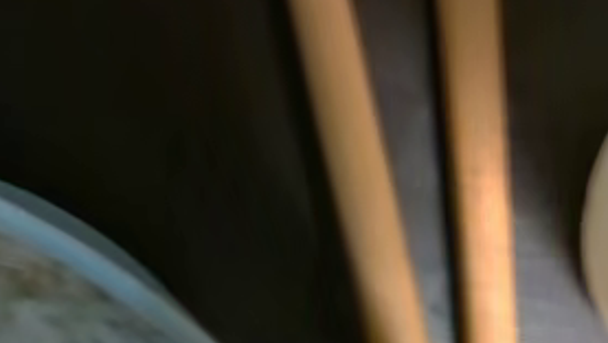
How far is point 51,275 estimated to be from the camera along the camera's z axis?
8.8 cm

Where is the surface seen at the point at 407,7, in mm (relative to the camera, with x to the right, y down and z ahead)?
(13, -21, 94)

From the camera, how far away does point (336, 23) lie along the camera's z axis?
0.297 ft

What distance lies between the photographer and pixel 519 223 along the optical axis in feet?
0.337

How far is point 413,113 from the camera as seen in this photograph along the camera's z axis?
0.097 m

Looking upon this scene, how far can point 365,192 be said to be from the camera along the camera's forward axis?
0.311 feet

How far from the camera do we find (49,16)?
0.087 m

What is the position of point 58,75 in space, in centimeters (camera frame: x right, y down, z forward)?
(-3.0, -1.2, 8.8)

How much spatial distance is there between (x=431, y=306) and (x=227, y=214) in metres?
0.033

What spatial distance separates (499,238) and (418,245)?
0.011m

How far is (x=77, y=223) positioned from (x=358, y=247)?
0.037 m

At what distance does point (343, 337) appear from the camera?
0.331 ft

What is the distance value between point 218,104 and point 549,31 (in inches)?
1.79

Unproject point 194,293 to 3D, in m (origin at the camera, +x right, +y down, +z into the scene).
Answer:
(-0.015, 0.017, 0.096)

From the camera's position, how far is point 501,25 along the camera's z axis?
0.315 feet

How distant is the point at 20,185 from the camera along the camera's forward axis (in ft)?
0.295

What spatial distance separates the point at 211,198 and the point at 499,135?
39 mm

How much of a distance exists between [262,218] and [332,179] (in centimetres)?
1.1
